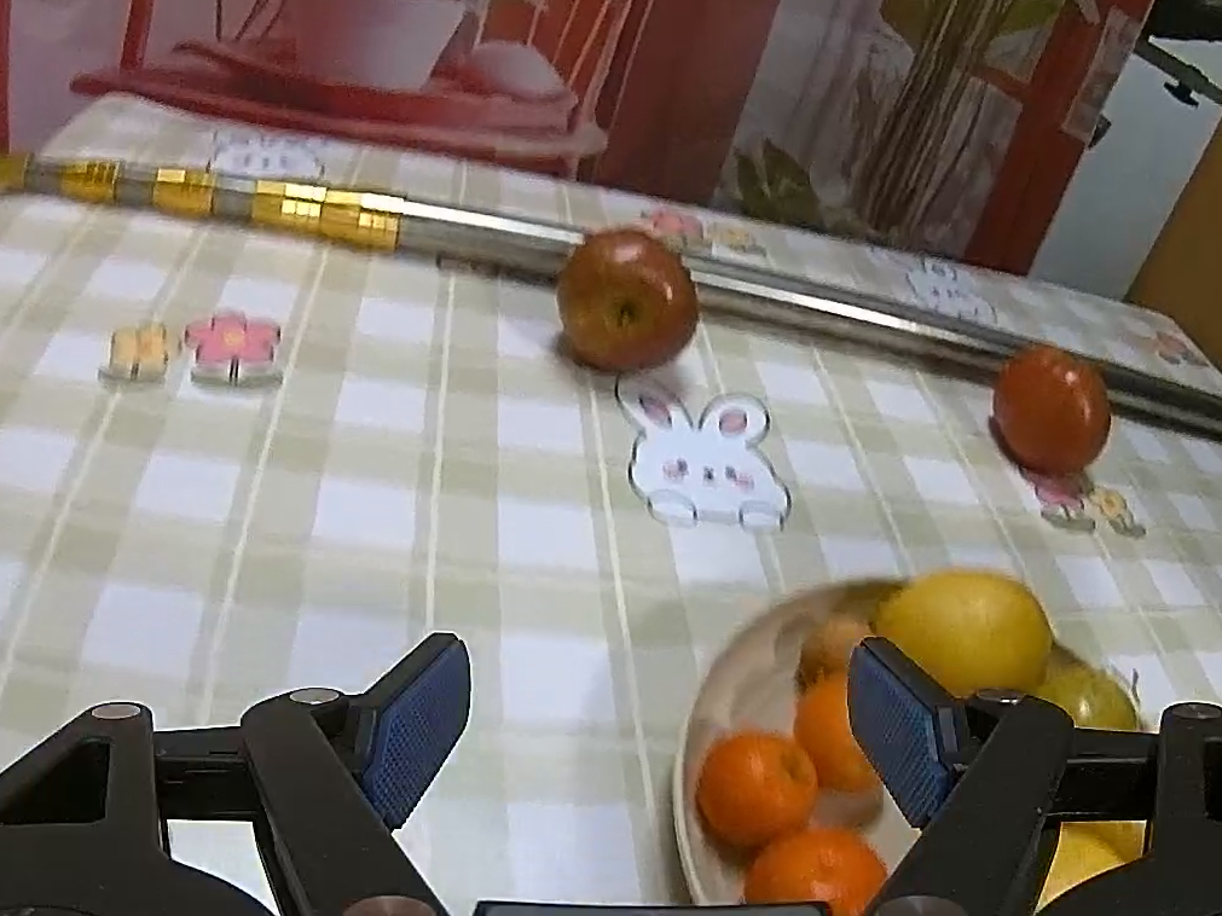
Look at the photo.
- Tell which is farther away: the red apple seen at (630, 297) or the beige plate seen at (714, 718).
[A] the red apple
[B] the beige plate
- A
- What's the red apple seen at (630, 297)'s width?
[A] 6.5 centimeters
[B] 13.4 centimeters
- A
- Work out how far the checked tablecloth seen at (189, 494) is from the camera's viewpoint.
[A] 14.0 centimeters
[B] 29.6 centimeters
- B
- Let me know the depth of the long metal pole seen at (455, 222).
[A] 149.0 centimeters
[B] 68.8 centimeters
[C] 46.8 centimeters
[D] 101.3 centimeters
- C
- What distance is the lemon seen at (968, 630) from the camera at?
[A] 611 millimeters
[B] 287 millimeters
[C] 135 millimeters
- B
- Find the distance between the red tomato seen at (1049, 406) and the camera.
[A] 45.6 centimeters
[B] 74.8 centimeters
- A
